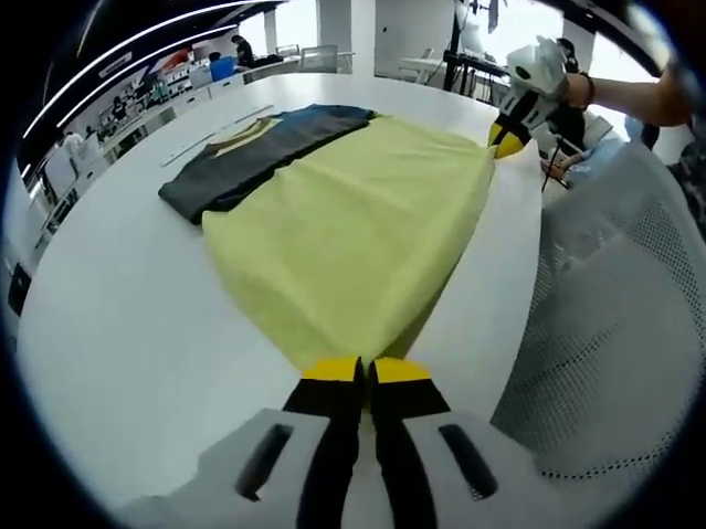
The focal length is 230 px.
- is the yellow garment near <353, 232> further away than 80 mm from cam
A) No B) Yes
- B
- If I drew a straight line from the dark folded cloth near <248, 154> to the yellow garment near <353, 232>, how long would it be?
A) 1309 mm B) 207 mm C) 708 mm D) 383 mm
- B
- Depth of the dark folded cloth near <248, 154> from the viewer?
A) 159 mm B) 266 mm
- B
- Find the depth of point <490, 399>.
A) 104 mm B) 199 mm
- A
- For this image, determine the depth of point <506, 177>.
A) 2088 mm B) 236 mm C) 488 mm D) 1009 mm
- B
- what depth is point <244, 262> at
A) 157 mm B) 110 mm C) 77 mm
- A
